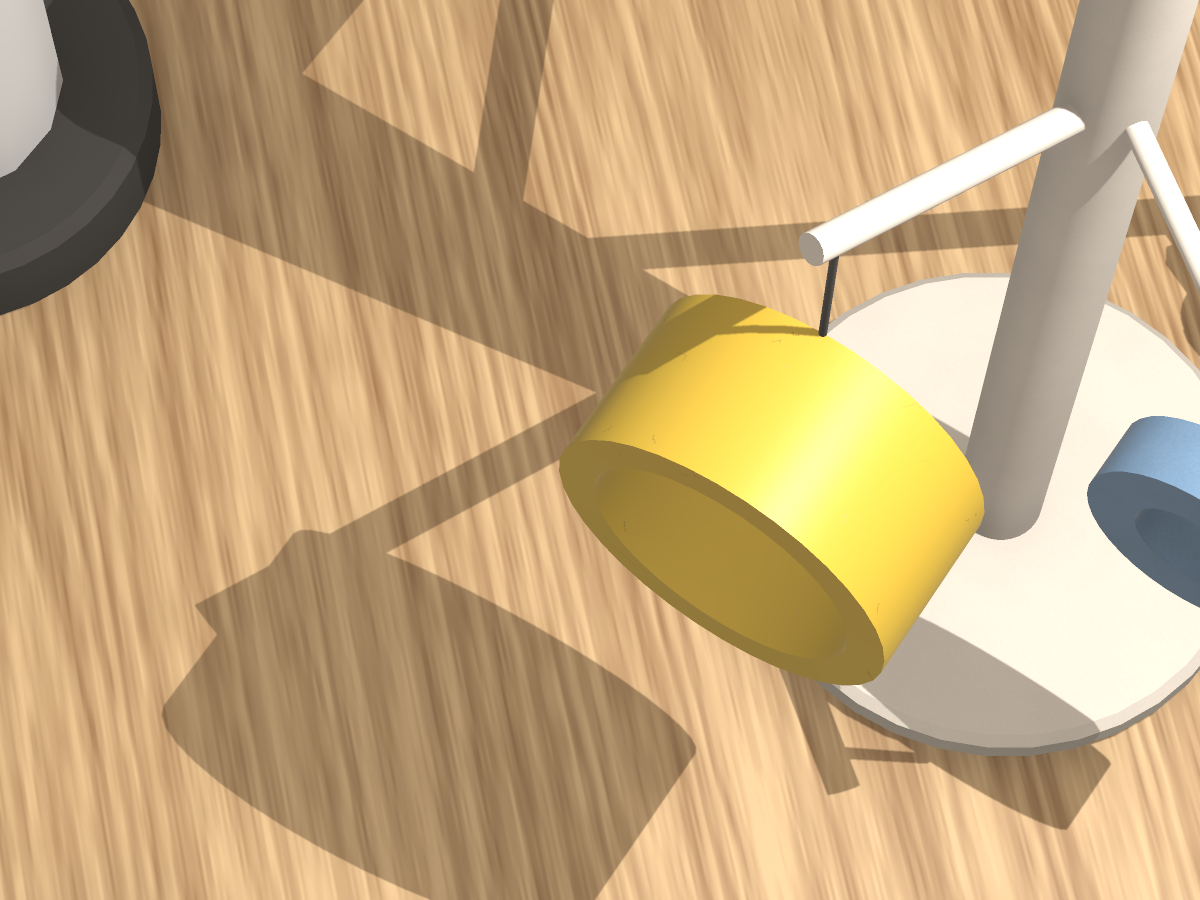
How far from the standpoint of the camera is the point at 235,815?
3.664 feet

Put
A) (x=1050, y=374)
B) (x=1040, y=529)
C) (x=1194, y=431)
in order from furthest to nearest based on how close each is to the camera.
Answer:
(x=1040, y=529)
(x=1050, y=374)
(x=1194, y=431)

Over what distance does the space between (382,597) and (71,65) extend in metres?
0.198

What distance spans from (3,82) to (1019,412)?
32.1 centimetres

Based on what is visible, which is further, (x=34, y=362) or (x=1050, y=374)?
(x=34, y=362)

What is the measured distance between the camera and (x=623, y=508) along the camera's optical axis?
96.4cm

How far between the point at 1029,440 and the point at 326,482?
8.96 inches

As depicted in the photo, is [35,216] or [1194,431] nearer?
[1194,431]

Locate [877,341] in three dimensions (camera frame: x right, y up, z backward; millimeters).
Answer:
(87, 34, -1166)

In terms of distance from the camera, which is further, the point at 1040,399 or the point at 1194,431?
the point at 1040,399

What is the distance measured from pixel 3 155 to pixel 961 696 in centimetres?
33.8

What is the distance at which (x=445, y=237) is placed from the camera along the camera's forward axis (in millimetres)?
1195

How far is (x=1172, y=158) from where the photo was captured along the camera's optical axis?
120.9 centimetres

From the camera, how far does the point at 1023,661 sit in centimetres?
112.4

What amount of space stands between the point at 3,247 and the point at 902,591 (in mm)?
365

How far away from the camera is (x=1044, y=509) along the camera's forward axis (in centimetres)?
114.4

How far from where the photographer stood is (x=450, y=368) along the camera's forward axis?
1.176 m

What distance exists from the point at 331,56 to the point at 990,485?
0.273 metres

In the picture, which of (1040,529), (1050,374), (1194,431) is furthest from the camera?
(1040,529)

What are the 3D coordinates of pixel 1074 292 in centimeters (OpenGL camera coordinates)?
(12.5, 4.2, -98.1)

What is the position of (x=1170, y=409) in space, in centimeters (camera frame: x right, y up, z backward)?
(17.7, 1.3, -115.8)

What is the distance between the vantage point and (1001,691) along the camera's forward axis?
1120mm

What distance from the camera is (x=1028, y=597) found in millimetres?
1132
